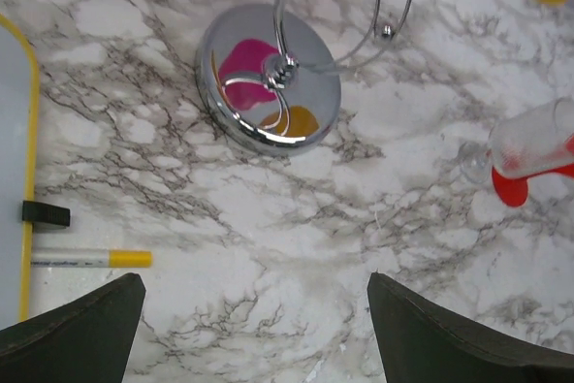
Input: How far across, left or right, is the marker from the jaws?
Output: Just about 151 millimeters left.
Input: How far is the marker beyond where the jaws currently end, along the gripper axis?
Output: Around 73 millimeters to go.
